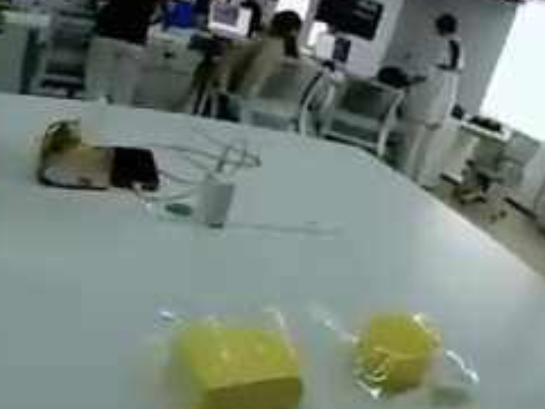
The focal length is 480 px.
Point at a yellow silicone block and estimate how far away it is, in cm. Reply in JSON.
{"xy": [240, 376], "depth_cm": 33.8}
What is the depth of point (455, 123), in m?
4.22
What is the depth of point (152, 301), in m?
0.45
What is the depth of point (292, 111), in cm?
289.0
